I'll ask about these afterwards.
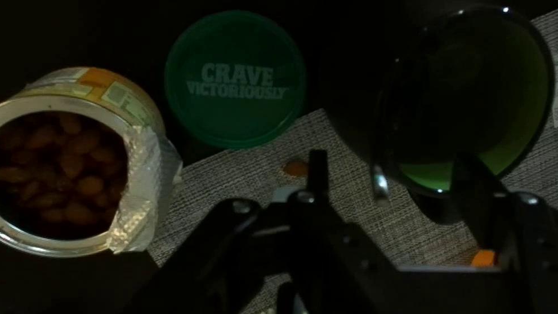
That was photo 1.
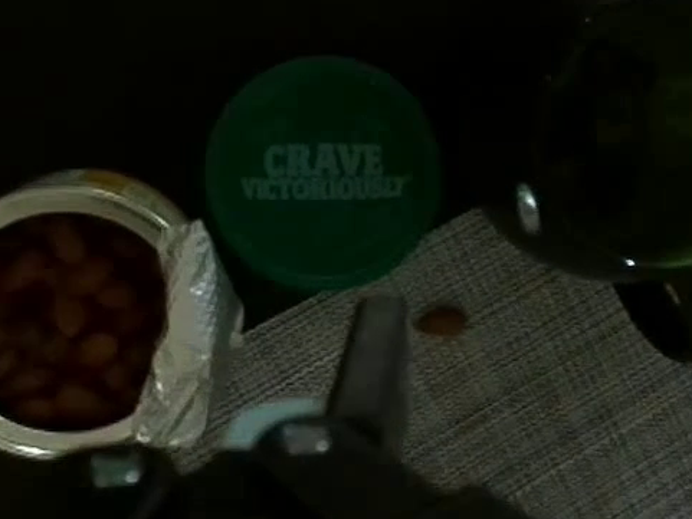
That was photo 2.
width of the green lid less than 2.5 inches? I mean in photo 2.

No

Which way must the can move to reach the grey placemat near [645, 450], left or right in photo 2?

Right

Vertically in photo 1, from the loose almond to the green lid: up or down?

Up

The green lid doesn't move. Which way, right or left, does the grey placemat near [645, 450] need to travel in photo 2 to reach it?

Left

